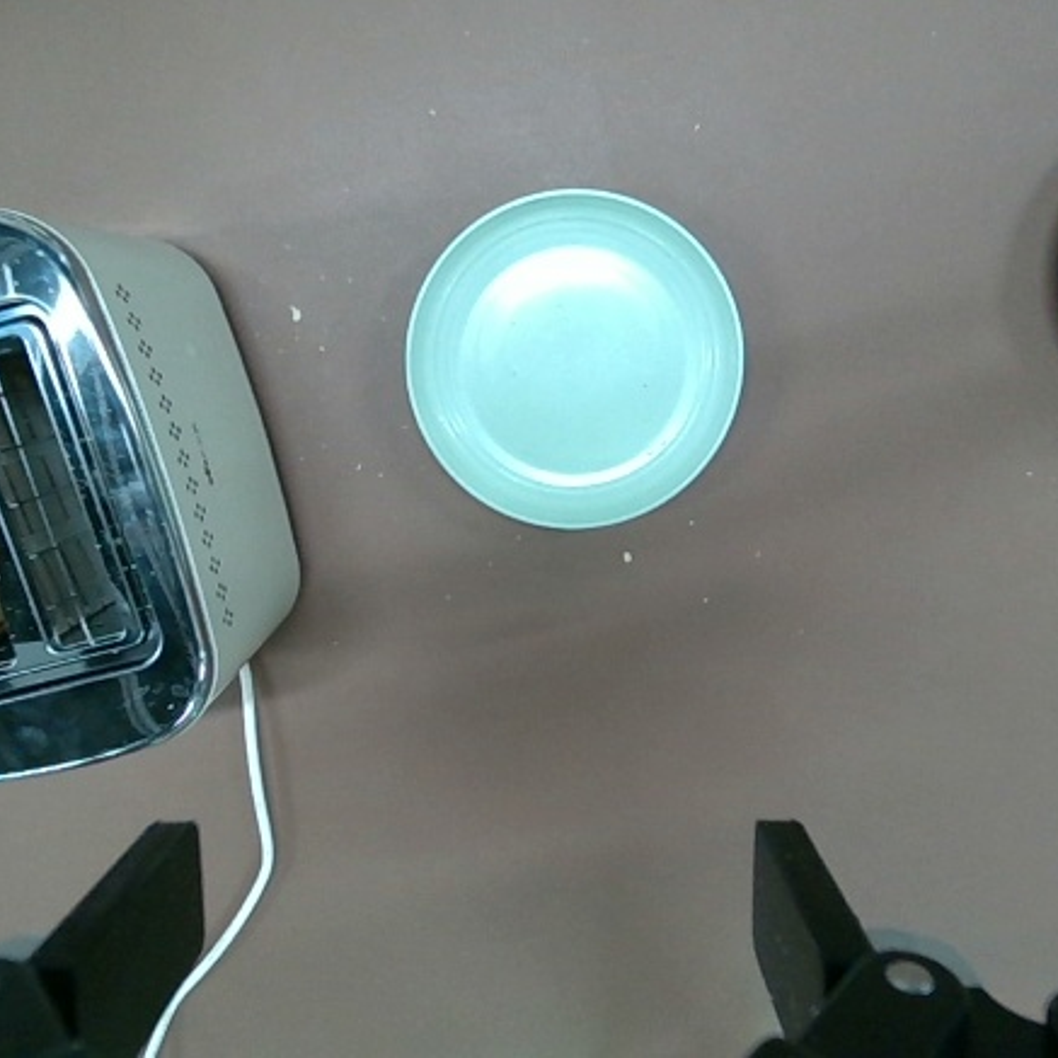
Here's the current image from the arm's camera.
<question>If each half of the frame held a separate inventory, which half's inventory, right or left, would contain the toaster?</question>
<answer>Left</answer>
<question>Which side edge of the image, right or left, would the toaster reach if pushed sideways along the longest route out?</question>
<answer>Right</answer>
